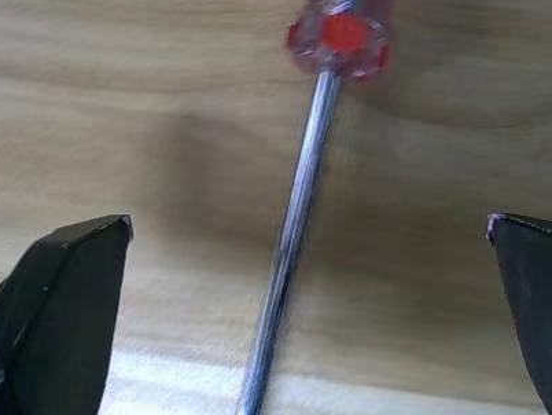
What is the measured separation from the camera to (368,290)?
12.6 centimetres

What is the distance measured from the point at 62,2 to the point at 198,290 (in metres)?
0.080

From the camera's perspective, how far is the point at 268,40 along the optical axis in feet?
0.427

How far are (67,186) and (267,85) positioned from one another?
5.3 centimetres

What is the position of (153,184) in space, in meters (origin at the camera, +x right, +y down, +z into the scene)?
(-0.029, -0.005, 0.129)

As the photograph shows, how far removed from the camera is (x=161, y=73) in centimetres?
13.1

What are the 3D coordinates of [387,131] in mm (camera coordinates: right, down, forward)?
(26, -18, 127)

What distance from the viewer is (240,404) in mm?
127

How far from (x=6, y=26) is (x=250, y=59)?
63 mm

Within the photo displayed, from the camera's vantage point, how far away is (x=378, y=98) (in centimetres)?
12.7

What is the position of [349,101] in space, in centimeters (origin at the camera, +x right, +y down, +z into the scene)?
(1.7, -2.5, 12.8)

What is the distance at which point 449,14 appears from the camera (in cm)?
12.8

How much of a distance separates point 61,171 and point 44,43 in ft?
0.108

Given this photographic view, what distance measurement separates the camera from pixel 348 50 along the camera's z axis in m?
0.115

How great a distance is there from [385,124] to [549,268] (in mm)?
54

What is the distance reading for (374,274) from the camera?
0.413ft

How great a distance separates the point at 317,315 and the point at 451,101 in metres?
0.059

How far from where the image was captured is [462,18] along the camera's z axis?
0.128 meters
